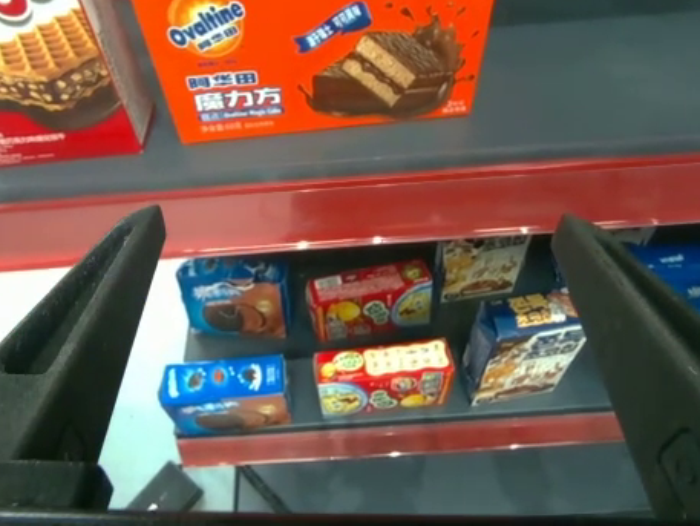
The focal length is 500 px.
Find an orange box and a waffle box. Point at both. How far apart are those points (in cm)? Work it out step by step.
Orange box: pixel (304, 51), depth ≈ 24.5 cm
Waffle box: pixel (20, 51), depth ≈ 22.9 cm
Offset across the image ≈ 13.1 cm
Depth offset = 24.5 − 22.9 = 1.6 cm
Total distance = √(offset across the image² + depth offset²) = √(13.1² + 1.6²) = 13.2 cm
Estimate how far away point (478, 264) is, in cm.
60.8
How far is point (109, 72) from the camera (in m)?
0.242
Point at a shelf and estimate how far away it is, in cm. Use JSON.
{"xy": [380, 203], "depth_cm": 26.6}
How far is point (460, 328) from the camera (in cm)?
62.7
